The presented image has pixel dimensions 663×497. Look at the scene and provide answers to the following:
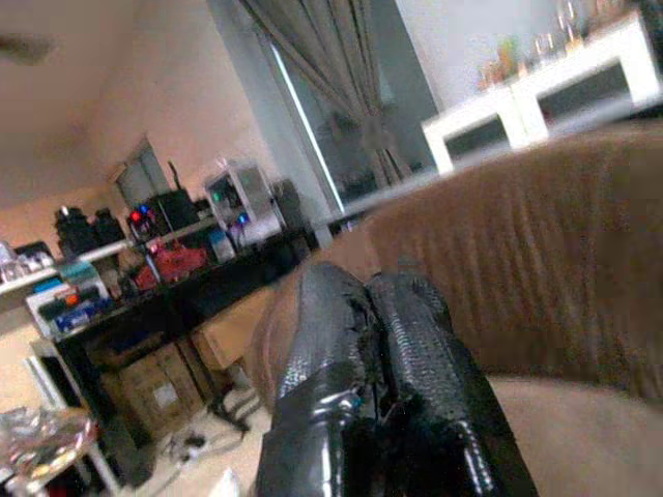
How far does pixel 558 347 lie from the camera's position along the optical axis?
62.8cm

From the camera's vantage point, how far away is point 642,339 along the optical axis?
489 mm

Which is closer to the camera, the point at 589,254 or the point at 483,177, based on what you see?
the point at 589,254

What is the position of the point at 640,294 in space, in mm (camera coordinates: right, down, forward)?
(361, 58, 484)

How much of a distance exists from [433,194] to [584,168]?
0.293 metres

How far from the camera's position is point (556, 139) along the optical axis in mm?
692

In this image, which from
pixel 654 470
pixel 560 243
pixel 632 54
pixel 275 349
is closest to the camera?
pixel 654 470

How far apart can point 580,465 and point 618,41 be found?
123.4cm

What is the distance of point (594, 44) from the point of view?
1.243 metres

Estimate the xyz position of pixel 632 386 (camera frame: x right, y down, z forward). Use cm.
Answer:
(39.0, 18.4, 53.8)

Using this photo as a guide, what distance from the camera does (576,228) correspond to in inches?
23.17

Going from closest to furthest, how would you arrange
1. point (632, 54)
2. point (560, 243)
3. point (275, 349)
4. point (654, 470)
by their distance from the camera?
1. point (654, 470)
2. point (560, 243)
3. point (275, 349)
4. point (632, 54)

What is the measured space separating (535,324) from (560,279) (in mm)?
87

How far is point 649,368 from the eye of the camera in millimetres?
490

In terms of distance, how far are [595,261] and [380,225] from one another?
1.387ft

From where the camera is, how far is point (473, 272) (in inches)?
28.74

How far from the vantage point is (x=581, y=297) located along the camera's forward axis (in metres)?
0.584

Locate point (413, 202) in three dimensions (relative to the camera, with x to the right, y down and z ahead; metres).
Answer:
(0.172, -0.087, 0.871)

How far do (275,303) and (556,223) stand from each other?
0.548m

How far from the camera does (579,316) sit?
590mm

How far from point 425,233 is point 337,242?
20.8 centimetres

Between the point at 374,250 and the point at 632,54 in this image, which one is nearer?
the point at 374,250

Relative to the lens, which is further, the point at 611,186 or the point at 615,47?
the point at 615,47
